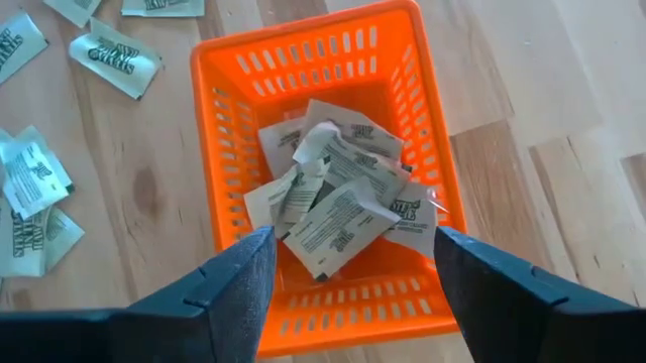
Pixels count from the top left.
Give your best guess for how wide the packet near (106, 50) is. [metres] Answer in JSON.
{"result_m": 0.032}
From where this photo was taken, how far away is the orange bin, in metres? Answer in JSON.
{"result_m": 0.184}
Can you tell how far the packet near (106, 50) is from the camera, in metres? Answer in JSON.
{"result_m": 0.226}
What's the as-the-crow-flies distance from the packet near (106, 50) to the orange bin near (346, 58), in metres? Answer in JSON.
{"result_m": 0.171}
